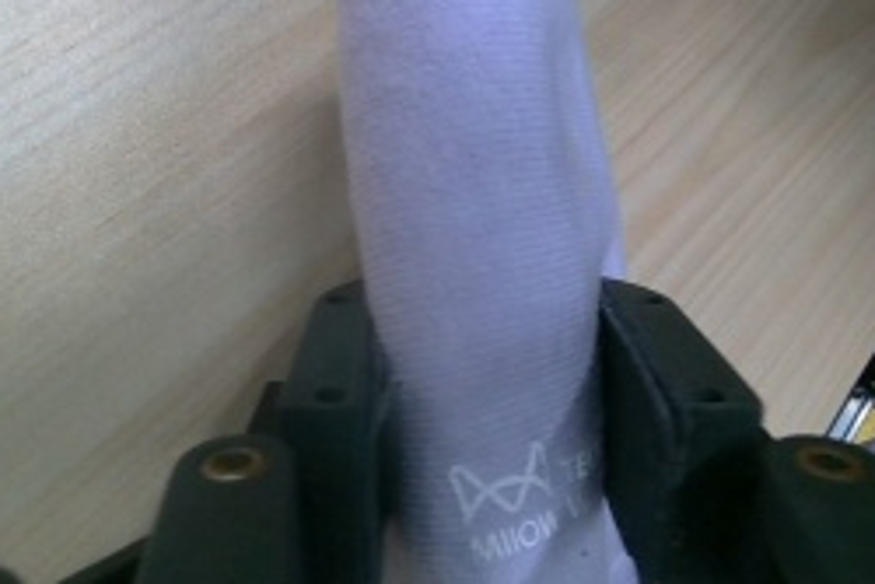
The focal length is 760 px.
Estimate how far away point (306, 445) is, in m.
0.066
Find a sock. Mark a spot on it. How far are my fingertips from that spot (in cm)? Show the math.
Where the fingertips would meet: at (482, 344), depth ≈ 11.4 cm
Sock: at (481, 176), depth ≈ 7.2 cm
Ahead = object depth − fingertip depth = 7.2 − 11.4 = -4.2 cm
Right of the fingertips ≈ -0.4 cm
Down from the fingertips ≈ -1.9 cm
Straight-line distance = √(ahead² + right² + down²) = √((-4.2)² + (-0.4)² + (-1.9)²) = 4.6 cm
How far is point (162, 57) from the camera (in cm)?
10.0
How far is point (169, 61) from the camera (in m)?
0.101
